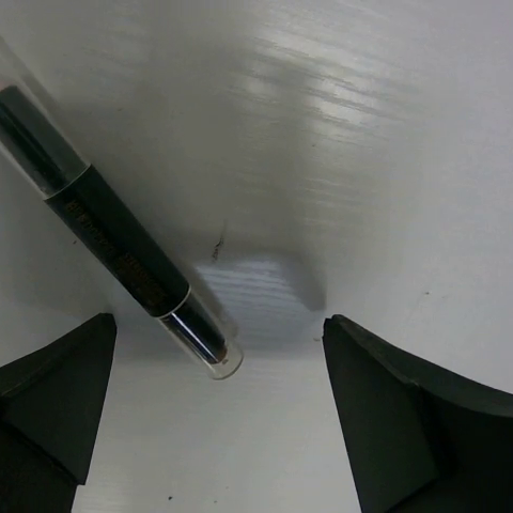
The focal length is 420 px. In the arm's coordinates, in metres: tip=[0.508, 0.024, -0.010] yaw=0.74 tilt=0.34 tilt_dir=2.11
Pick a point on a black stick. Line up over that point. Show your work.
Black stick: at (91, 208)
Going straight down, the gripper lands at: (218, 322)
Error right in the picture ≈ -0.035 m
Error up in the picture ≈ 0.047 m
Picture right, in the arm's axes = (cos(yaw), sin(yaw)) = (cos(0.74), sin(0.74)) = (0.738, 0.674)
Picture up, in the arm's axes = (-sin(yaw), cos(yaw)) = (-0.674, 0.738)
Move = error right * picture right + error up * picture up = -0.035 * (0.738, 0.674) + 0.047 * (-0.674, 0.738) = (-0.058, 0.011) m
Target = tip + move = (0.508, 0.024) + (-0.058, 0.011) = (0.450, 0.035) m
Distance to move = sqrt((-0.058)^2 + 0.011^2) = 0.059 m
Lined up already (within 0.02 m)? 0.059 >= 0.02, so no
